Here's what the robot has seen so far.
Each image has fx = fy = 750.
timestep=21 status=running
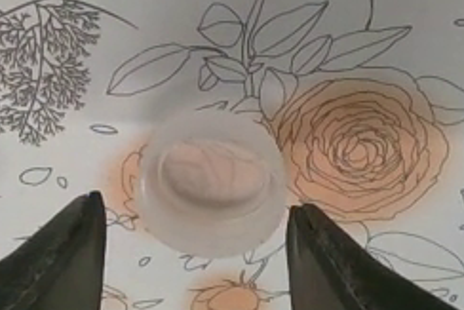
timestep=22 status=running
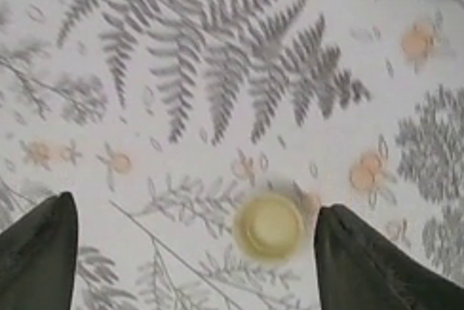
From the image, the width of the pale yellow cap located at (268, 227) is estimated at 30 mm.
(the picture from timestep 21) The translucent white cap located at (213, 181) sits 173 mm from the camera.
